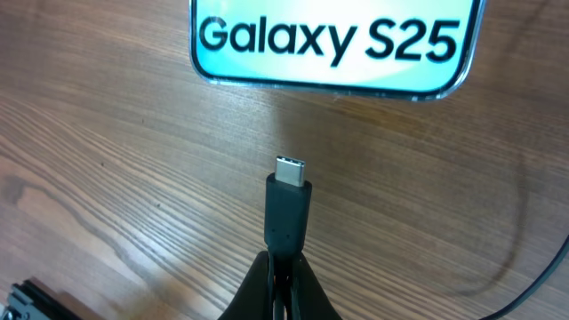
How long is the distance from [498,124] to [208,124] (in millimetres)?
278

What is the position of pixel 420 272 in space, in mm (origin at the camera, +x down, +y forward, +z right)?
(99, 250, 121)

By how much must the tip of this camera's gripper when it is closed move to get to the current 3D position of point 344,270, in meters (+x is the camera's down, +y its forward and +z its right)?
(0.069, 0.174, 0.059)

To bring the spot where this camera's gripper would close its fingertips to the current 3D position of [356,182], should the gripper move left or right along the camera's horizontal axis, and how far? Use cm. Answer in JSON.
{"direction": "right", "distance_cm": 7.1}

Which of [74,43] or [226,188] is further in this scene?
[74,43]

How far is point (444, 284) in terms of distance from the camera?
0.799ft

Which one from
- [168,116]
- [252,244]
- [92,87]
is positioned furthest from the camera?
[92,87]

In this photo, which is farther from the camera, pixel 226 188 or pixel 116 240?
pixel 116 240

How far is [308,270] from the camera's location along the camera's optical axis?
77 millimetres

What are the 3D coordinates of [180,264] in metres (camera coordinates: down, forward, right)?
(0.118, 0.322, -0.113)

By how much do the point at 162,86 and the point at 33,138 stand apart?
228mm

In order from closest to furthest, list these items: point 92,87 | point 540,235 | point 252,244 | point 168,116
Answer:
point 540,235
point 252,244
point 168,116
point 92,87

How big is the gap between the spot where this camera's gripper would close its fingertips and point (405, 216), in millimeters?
197

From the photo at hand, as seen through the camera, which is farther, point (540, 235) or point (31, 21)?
point (31, 21)

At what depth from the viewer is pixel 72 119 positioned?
389 millimetres

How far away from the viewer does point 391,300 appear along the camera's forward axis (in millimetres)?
255

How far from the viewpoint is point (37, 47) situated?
425 millimetres

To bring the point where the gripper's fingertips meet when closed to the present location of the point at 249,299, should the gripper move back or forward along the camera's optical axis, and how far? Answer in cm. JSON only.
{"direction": "back", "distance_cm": 3.2}

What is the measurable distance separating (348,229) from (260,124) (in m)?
0.14

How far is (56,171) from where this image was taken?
1.286 ft

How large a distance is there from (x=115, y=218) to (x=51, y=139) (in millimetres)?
160

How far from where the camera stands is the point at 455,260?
0.794 feet

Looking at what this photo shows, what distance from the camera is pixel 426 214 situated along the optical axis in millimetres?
252

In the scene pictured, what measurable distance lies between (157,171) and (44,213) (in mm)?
196

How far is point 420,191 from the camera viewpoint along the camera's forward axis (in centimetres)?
25.5

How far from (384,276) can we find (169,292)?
0.765 ft

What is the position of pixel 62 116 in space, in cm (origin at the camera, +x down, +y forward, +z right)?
(-6.0, 39.6, -30.3)
